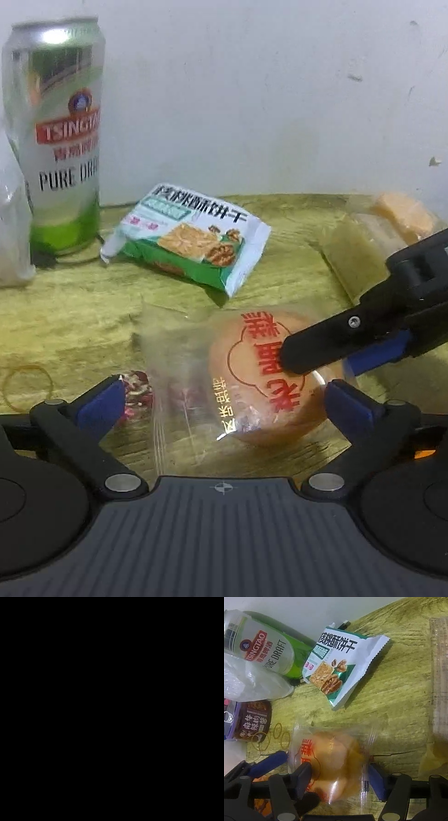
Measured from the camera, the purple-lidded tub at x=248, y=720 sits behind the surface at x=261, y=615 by 8.2 cm.
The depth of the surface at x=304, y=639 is 28.1 cm.
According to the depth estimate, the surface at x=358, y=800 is 15.7 cm from the camera.
